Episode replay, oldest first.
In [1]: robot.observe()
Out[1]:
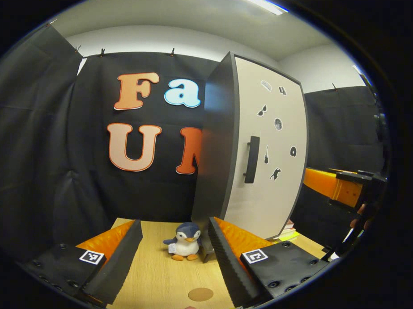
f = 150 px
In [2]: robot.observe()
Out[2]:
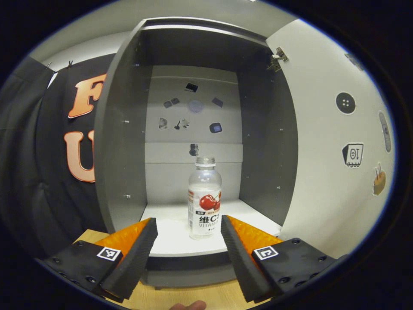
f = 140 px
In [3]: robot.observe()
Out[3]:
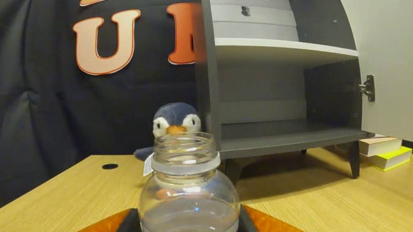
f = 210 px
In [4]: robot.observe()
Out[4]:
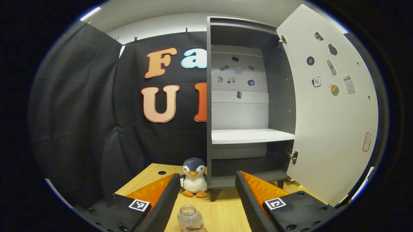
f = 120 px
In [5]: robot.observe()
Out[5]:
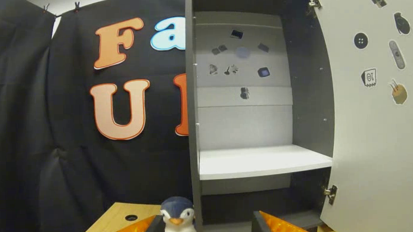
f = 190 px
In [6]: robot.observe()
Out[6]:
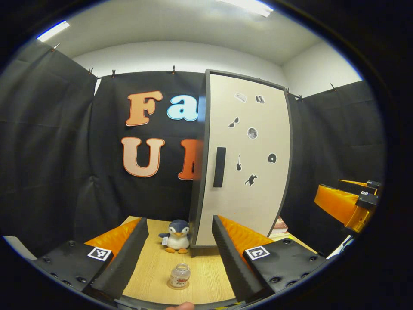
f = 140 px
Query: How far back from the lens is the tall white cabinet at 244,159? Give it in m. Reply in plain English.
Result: The camera is 0.484 meters from the tall white cabinet at 244,159.
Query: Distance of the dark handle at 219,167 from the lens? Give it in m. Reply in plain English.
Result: Looks like 0.437 meters.
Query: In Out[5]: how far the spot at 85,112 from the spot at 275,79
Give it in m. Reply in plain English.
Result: It's about 0.908 meters.
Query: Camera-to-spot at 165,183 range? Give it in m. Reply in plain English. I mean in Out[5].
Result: Roughly 0.848 meters.
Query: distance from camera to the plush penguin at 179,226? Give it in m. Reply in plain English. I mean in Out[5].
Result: Close to 0.448 meters.
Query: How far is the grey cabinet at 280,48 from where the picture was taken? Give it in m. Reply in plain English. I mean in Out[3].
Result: Its depth is about 0.329 meters.
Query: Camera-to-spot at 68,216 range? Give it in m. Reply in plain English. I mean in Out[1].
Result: Around 0.458 meters.
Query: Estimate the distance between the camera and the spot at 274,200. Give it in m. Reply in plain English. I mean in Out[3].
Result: The camera is 0.370 meters from the spot at 274,200.
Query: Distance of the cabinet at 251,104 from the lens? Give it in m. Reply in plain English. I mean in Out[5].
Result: Around 0.667 meters.
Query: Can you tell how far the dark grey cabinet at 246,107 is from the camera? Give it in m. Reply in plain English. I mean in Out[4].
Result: It's roughly 0.657 meters from the lens.
